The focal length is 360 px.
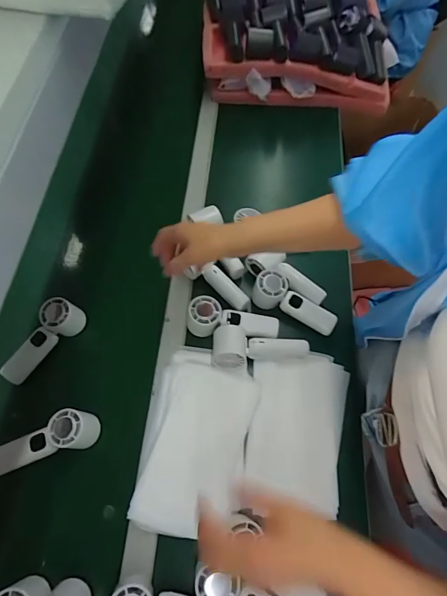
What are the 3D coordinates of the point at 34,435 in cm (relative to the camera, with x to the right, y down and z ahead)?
(-28.0, 20.5, 53.2)

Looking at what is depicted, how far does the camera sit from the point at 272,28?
0.826 meters

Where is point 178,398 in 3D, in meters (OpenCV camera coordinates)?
(-0.072, 0.161, 0.570)

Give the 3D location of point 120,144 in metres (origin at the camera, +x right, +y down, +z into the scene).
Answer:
(-0.235, -0.347, 0.856)

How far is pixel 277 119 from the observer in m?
0.932

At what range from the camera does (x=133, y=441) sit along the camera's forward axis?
22.09 inches

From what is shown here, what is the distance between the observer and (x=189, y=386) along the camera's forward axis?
577 millimetres

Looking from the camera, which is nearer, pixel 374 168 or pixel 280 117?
pixel 374 168

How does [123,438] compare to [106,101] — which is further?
[106,101]

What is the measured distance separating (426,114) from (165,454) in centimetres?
154.9

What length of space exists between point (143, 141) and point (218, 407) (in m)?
0.634

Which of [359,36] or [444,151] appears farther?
[359,36]

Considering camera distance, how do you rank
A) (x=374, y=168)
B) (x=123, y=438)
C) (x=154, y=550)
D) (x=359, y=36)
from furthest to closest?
(x=359, y=36) → (x=123, y=438) → (x=154, y=550) → (x=374, y=168)

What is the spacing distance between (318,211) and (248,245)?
9.4cm

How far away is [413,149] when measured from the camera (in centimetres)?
30.7

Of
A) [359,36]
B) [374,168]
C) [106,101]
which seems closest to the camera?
[374,168]

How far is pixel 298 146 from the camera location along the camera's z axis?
3.014ft

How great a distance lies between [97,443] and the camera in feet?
1.801

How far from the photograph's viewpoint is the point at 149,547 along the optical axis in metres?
0.476

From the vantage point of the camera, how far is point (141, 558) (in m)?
0.472

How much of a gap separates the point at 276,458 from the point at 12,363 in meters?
0.448

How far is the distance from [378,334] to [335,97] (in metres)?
0.684

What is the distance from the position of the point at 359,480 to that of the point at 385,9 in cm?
139.1
